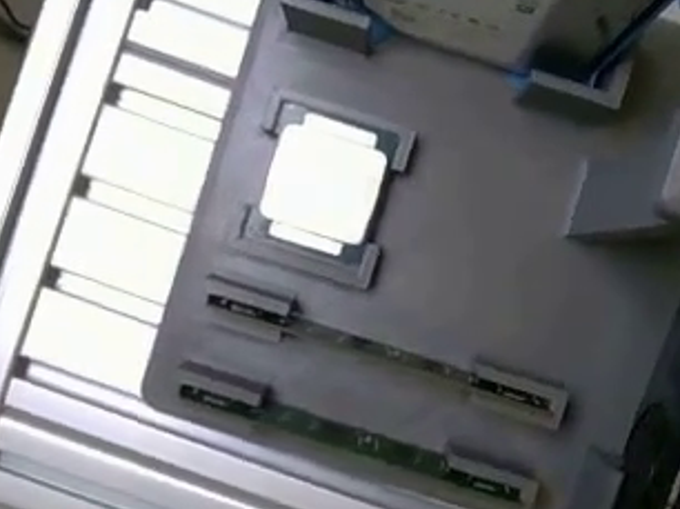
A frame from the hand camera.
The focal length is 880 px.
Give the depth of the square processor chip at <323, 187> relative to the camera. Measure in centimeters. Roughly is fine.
About 34cm from the camera.
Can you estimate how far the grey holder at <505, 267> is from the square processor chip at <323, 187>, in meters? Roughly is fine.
Roughly 0.08m.
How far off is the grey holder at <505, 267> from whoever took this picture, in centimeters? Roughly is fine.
Looks like 35cm.
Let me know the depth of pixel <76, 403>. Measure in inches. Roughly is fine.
14in, roughly.
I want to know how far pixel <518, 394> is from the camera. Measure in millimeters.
Approximately 326mm.
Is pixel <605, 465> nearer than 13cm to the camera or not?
no
